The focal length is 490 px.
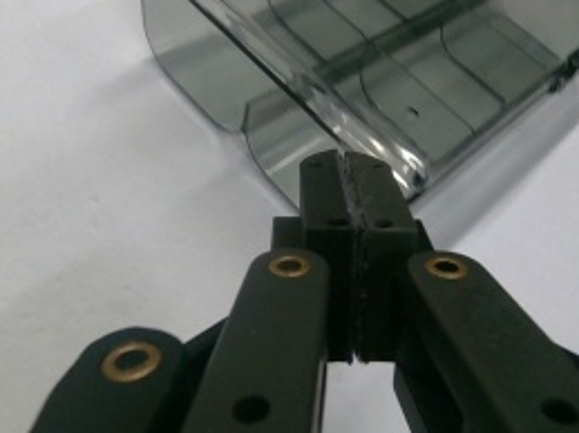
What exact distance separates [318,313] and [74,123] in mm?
142

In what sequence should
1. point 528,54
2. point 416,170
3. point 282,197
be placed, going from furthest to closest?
point 528,54 → point 282,197 → point 416,170

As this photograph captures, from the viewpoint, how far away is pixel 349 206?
0.091 meters

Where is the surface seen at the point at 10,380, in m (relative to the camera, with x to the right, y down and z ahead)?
(-0.073, 0.043, 0.131)

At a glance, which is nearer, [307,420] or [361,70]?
[307,420]

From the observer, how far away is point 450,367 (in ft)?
0.201

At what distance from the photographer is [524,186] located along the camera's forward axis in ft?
0.660

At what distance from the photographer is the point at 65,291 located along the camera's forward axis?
145 millimetres

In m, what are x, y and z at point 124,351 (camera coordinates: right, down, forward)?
(-0.021, 0.017, 0.063)

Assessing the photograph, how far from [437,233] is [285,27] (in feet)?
0.367

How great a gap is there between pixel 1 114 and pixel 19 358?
8.7 centimetres

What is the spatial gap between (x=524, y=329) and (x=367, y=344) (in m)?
0.030

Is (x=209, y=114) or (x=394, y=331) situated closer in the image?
(x=394, y=331)

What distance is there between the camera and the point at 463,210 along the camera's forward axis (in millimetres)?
188

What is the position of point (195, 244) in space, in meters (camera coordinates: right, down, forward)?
(-0.030, 0.009, 0.160)

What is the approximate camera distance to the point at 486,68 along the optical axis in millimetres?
230

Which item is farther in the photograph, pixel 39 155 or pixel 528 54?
pixel 528 54

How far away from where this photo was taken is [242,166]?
7.02 inches

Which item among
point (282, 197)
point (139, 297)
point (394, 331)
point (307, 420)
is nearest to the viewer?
point (307, 420)

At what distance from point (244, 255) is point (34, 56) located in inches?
4.46

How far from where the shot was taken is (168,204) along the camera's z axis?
165 mm

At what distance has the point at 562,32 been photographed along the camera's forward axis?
239mm
